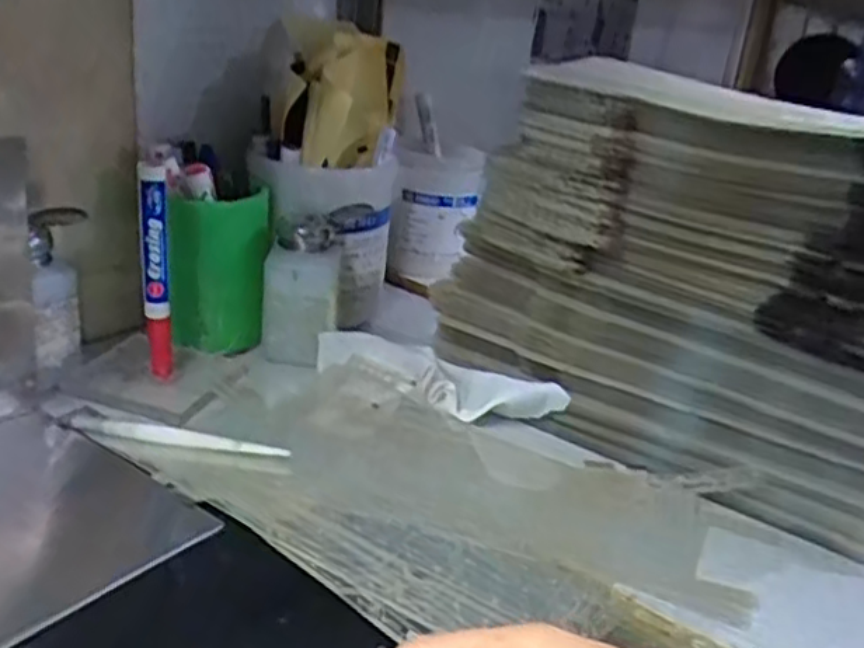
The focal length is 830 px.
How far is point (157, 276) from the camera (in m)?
0.53
